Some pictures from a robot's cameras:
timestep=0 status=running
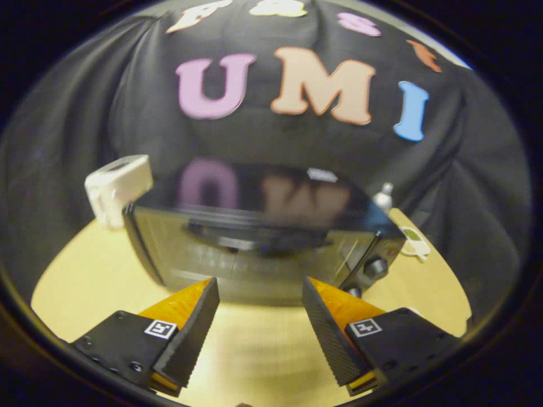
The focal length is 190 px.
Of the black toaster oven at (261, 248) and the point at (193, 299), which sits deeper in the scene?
the black toaster oven at (261, 248)

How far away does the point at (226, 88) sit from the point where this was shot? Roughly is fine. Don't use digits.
forty-nine centimetres

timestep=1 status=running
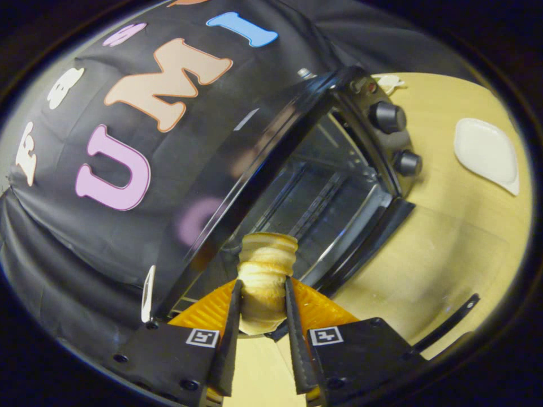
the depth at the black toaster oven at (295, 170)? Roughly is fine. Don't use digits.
thirty-five centimetres

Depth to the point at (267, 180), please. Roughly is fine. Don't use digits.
eleven centimetres

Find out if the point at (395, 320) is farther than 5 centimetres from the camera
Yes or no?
yes

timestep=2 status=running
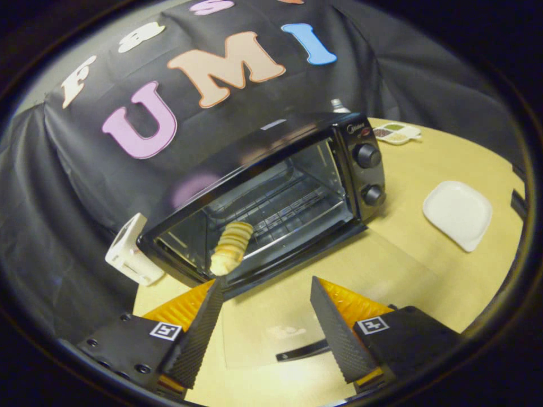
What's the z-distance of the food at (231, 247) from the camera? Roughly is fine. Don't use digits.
twenty-three centimetres

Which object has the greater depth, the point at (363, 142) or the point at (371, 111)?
the point at (371, 111)

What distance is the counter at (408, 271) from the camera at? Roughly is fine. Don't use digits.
eighteen centimetres

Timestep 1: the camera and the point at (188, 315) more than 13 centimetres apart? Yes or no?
no

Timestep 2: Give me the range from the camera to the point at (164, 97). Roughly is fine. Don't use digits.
forty-five centimetres

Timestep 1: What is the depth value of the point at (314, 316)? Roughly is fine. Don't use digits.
eight centimetres

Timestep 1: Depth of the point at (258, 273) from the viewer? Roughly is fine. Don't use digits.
twelve centimetres

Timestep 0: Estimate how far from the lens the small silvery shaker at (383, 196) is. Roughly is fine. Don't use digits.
thirty-nine centimetres

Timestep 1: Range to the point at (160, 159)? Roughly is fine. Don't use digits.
forty-eight centimetres

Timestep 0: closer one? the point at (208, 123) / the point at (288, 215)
the point at (288, 215)

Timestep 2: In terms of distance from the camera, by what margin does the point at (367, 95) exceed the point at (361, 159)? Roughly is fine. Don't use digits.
forty centimetres

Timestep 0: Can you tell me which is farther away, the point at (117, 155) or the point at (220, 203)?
the point at (117, 155)

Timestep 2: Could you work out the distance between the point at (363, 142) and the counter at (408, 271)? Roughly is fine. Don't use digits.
twenty centimetres

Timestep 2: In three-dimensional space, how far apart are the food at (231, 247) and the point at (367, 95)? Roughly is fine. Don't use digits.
eighty-six centimetres

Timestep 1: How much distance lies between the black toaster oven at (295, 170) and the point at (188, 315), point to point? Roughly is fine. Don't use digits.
thirty-three centimetres

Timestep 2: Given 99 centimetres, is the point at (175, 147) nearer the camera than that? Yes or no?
yes

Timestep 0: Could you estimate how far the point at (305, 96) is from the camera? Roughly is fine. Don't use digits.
fifty centimetres

